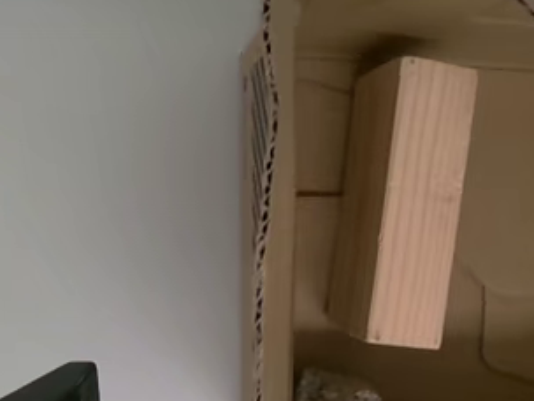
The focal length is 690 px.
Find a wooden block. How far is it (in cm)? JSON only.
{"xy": [411, 106], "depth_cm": 29.4}
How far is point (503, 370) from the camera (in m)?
0.387
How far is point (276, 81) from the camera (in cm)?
17.4
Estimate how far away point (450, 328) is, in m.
0.378
